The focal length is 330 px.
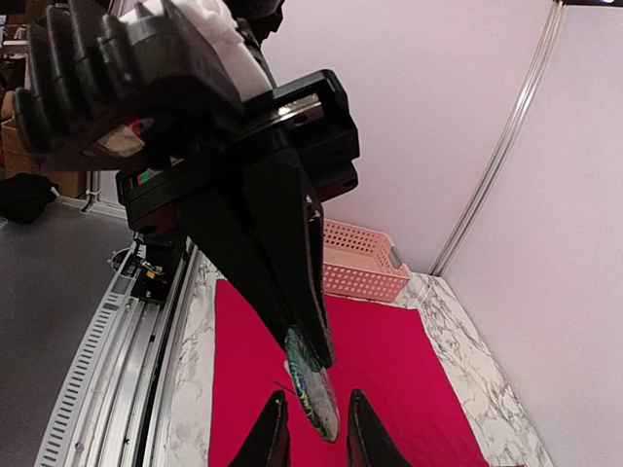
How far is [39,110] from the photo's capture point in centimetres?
3.6

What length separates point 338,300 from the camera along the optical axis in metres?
0.724

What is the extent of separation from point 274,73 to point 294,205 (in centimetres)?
66.5

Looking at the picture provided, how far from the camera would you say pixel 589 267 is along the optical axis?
0.511 meters

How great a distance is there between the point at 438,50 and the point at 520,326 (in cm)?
68.2

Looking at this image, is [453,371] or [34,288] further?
[453,371]

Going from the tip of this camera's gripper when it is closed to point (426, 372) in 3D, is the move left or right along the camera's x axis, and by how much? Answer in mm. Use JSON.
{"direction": "right", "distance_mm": 228}

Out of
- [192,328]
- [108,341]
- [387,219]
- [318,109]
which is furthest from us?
[387,219]

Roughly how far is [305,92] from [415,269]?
0.965 metres

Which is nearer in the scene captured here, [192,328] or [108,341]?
[108,341]

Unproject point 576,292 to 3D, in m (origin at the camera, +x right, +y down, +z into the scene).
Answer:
(0.544, 0.125, 0.528)

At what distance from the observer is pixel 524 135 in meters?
0.744

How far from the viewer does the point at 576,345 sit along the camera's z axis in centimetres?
49.4

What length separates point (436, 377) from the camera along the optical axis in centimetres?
59.6

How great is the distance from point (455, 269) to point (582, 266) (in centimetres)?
43.3

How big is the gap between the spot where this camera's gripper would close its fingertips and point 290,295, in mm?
37

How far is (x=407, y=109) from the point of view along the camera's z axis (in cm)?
74.6

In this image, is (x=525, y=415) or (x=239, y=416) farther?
(x=525, y=415)

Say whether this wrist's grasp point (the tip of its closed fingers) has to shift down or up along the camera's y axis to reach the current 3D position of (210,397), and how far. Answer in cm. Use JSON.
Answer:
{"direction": "down", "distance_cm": 18.5}

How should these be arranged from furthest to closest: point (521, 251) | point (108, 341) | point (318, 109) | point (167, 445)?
point (521, 251) → point (108, 341) → point (167, 445) → point (318, 109)

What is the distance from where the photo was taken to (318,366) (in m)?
0.110

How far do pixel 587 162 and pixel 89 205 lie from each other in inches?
46.73

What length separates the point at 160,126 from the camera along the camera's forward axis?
0.064 meters

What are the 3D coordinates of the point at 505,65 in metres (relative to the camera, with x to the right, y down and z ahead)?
(0.508, -0.438, 0.698)

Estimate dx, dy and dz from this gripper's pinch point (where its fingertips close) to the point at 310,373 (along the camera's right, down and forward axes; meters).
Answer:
(-0.002, -0.007, 0.007)

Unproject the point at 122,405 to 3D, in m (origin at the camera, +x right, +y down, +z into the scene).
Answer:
(-0.266, 0.242, 0.368)

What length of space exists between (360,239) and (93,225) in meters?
0.688
